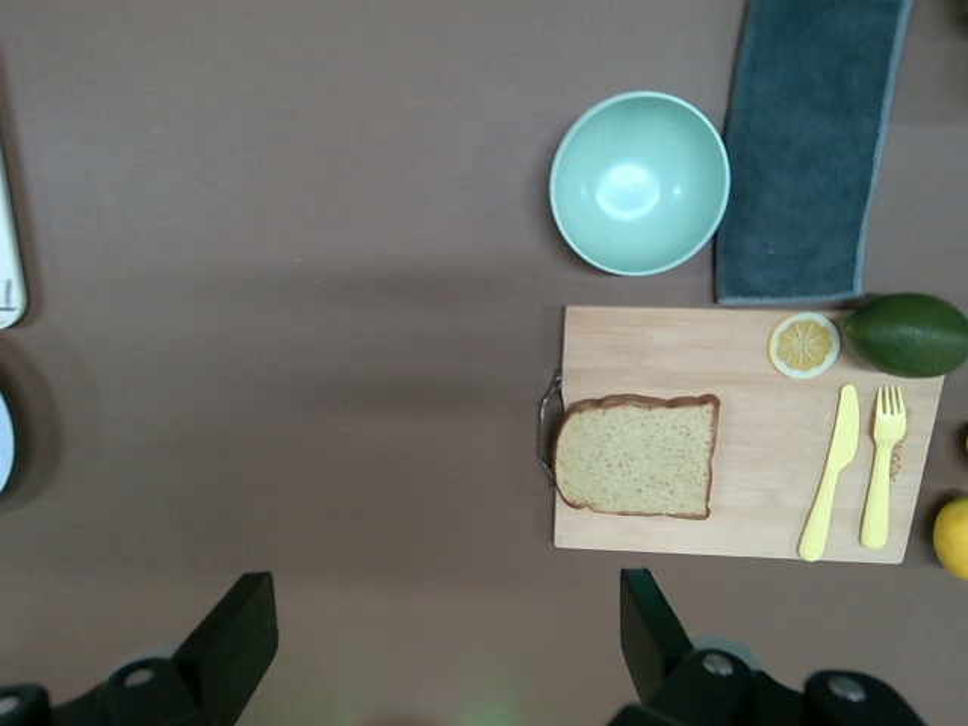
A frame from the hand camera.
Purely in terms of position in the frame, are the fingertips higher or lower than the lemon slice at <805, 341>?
lower
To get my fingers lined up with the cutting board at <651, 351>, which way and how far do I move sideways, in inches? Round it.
right by 6 in
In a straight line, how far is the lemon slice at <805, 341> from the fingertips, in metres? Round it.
about 0.45 m
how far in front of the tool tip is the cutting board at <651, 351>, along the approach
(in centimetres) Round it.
about 35 cm
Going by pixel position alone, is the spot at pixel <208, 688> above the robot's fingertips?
no
